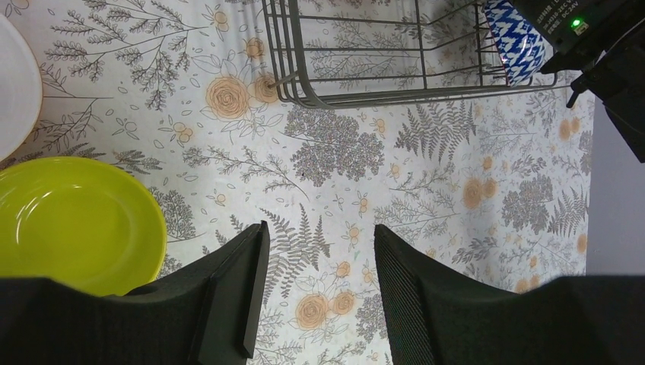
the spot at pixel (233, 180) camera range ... 309 mm.
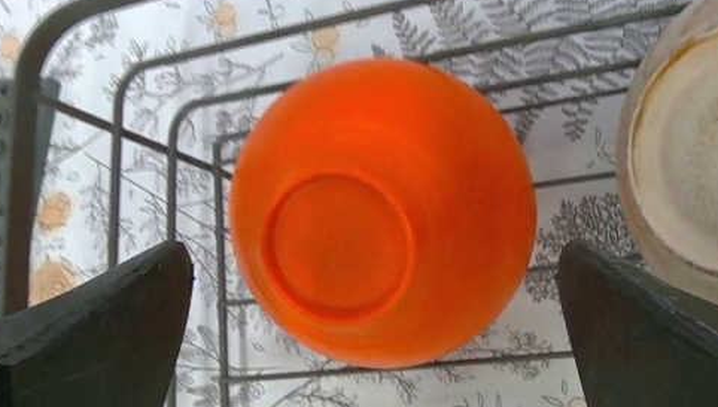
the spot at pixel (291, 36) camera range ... 305 mm.
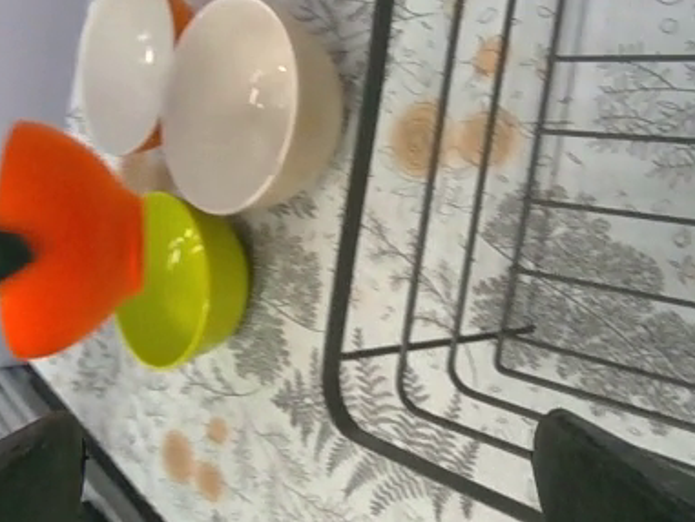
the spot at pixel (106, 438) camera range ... 640 mm.
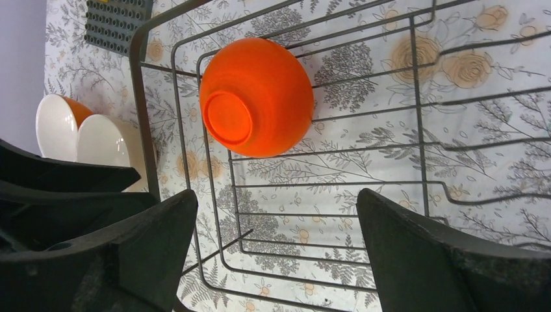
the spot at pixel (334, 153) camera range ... 279 mm.
